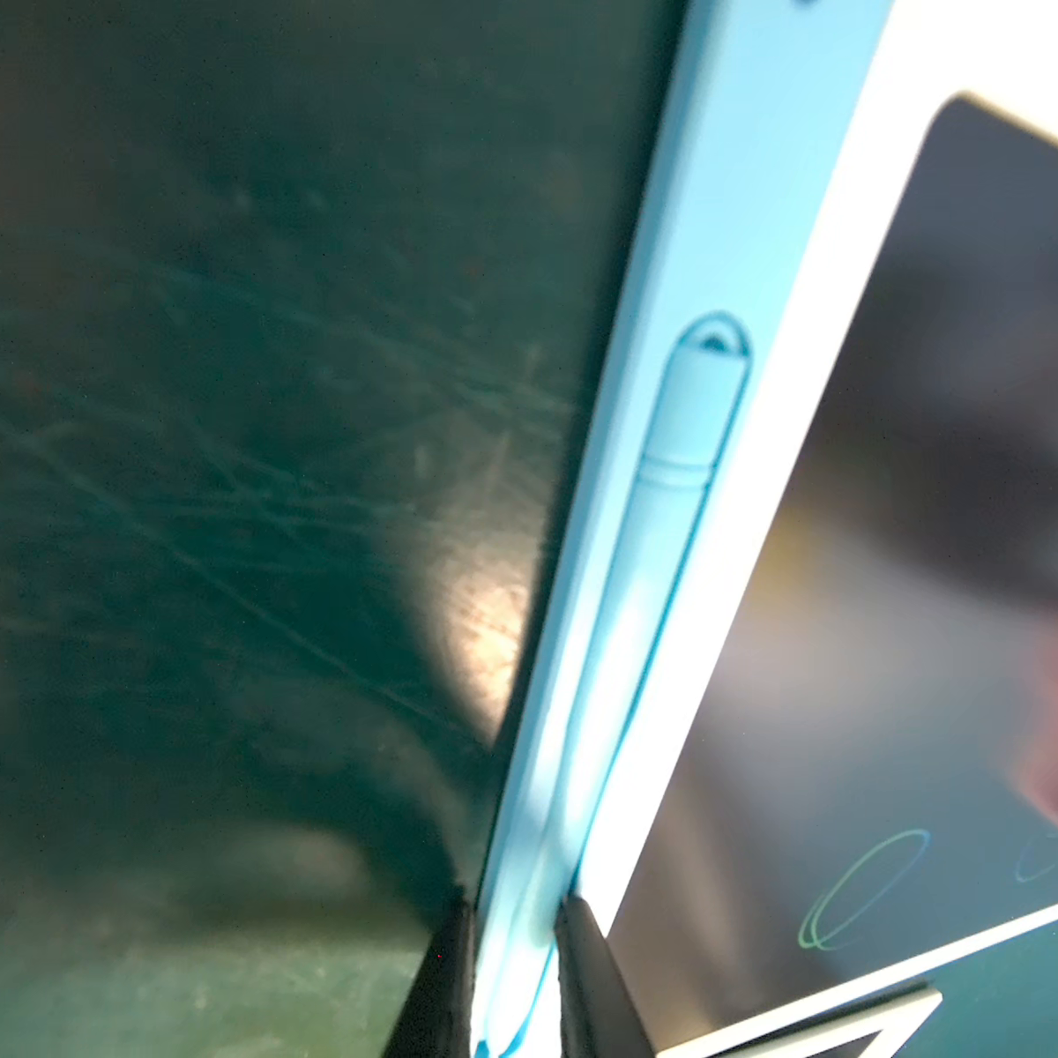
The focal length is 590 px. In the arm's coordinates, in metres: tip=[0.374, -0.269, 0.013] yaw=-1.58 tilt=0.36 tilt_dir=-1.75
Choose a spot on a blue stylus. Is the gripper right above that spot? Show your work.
Blue stylus: pixel (678, 458)
Where the gripper would land: (521, 873)
Offset right in the picture ~ 0.016 m
Offset up in the picture ~ 0.066 m
Picture right, in the arm's axes = (cos(yaw), sin(yaw)) = (cos(-1.58), sin(-1.58)) = (-0.009, -1.000)
Picture up, in the arm's axes = (-sin(yaw), cos(yaw)) = (1.000, -0.009)
Move = offset right * picture right + offset up * picture up = 0.016 * (-0.009, -1.000) + 0.066 * (1.000, -0.009) = (0.066, -0.017) m
Target = tip + move = (0.374, -0.269) + (0.066, -0.017) = (0.440, -0.286) m
Distance to move = sqrt(0.066**2 + (-0.017)**2) = 0.068 m
Lined up (within 0.02 m)? 0.068 >= 0.02, so no
